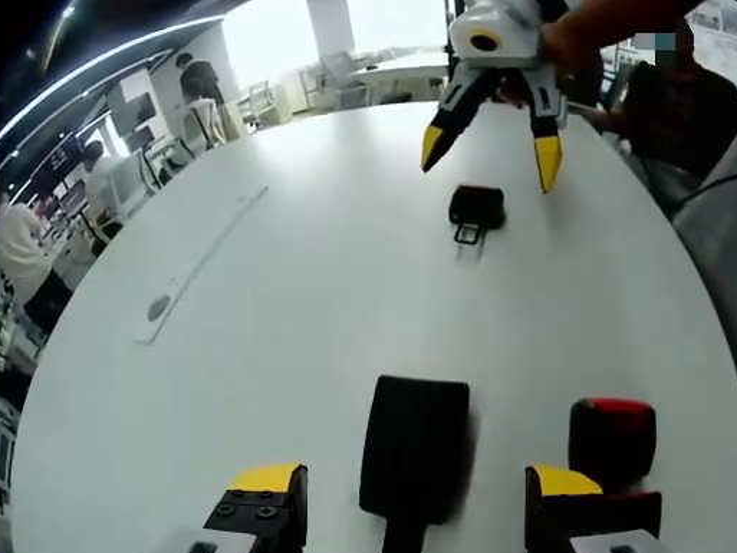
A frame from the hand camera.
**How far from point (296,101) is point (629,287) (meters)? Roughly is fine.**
roughly 4.54 m

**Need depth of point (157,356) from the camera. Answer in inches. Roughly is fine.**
roughly 10 in

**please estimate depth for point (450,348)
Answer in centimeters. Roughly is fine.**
roughly 19 cm

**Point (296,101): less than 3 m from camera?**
no

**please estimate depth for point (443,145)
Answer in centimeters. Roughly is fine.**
roughly 27 cm

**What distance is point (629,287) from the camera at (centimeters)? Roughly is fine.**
roughly 18 cm

